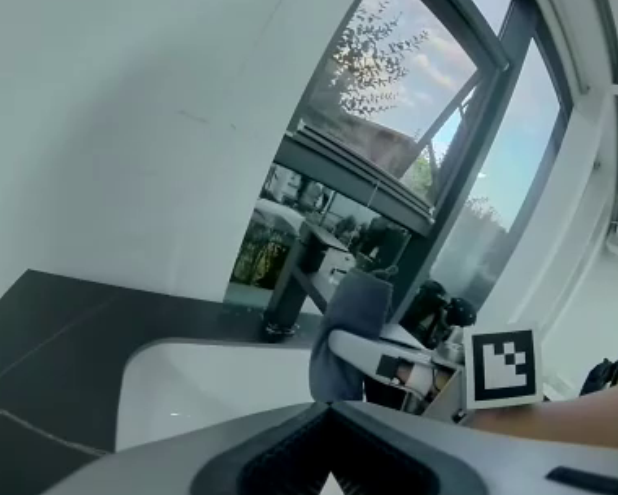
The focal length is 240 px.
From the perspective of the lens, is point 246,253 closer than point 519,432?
No

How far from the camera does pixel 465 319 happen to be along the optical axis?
4.085 ft

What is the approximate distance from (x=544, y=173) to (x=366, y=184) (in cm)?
147.3

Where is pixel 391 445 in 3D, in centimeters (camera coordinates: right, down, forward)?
(2.6, 6.2, 6.0)

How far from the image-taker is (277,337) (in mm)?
377

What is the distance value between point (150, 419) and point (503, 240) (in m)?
1.916

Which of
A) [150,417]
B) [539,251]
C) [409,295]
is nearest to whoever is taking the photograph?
[150,417]

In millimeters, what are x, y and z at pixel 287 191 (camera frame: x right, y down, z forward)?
(-72, -184, 803)

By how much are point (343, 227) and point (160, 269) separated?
697 millimetres

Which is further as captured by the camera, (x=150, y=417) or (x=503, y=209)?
(x=503, y=209)

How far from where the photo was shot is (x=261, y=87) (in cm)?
34.0

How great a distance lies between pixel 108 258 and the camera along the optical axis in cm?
32.8

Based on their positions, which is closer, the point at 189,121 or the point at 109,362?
the point at 109,362

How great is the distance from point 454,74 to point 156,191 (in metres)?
1.143

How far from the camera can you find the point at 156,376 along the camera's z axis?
9.22 inches

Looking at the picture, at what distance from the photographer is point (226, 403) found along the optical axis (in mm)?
248

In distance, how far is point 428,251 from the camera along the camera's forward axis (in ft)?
3.197

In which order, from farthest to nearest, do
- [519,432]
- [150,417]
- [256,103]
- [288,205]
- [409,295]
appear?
[409,295] > [288,205] > [256,103] > [150,417] > [519,432]

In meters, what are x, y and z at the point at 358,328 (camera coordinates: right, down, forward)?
(0.048, 0.079, 0.227)

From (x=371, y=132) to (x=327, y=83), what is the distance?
8.53 inches

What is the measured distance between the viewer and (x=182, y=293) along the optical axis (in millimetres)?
395

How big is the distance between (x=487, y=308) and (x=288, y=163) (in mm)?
1565

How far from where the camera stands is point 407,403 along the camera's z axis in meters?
0.194
